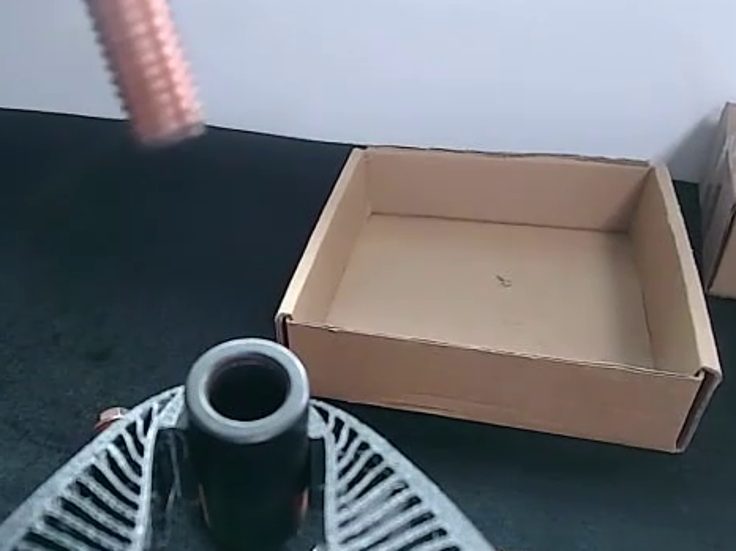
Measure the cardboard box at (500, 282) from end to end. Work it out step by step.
Actual size ≈ 15.3 cm
Edge pixels: (306, 253), (707, 314)
Size in pixels = √((707 - 306)² + (314 - 253)²) = 406 px
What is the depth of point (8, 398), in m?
0.315
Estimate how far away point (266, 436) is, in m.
0.107
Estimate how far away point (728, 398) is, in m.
0.285
